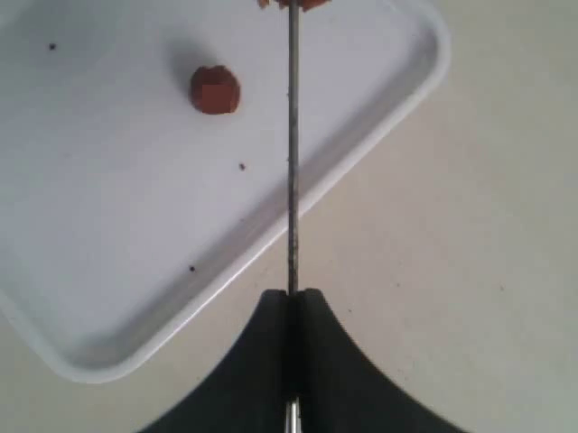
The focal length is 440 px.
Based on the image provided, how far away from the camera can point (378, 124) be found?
0.229 metres

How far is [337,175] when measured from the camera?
8.75 inches

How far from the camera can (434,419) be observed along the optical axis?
6.1 centimetres

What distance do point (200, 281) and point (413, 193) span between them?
4.59 inches

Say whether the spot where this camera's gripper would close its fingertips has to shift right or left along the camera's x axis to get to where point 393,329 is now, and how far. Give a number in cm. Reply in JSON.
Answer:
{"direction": "right", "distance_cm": 5.1}

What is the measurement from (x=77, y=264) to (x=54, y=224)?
0.91 inches

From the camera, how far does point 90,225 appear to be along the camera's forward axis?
8.67 inches

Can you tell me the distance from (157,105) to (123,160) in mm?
33

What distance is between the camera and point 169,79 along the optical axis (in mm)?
232

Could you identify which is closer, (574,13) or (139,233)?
(139,233)

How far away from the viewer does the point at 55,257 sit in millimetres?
218

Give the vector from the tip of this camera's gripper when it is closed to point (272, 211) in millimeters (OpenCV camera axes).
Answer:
(-9, -27, 104)

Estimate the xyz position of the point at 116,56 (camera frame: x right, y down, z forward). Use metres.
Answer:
(-0.089, -0.074, 0.232)

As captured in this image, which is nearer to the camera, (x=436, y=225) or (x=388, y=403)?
(x=388, y=403)

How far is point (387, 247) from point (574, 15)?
0.551ft

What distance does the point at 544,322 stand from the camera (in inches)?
8.87

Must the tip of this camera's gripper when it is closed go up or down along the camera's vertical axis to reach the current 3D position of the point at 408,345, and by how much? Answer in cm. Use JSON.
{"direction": "down", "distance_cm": 3.9}

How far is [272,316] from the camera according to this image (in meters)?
0.098

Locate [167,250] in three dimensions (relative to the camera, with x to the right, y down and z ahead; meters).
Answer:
(-0.059, 0.026, 0.220)

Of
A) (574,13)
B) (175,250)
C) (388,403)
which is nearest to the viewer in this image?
(388,403)

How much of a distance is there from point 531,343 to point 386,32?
0.579ft

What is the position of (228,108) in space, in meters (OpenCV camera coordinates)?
(-0.029, -0.044, 0.219)

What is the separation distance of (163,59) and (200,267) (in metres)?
0.109

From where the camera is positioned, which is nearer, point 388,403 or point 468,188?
point 388,403

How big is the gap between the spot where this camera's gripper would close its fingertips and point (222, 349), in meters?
0.110

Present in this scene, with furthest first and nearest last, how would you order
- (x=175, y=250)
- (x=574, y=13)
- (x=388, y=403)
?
(x=574, y=13) > (x=175, y=250) > (x=388, y=403)

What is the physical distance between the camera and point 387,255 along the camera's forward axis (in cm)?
22.6
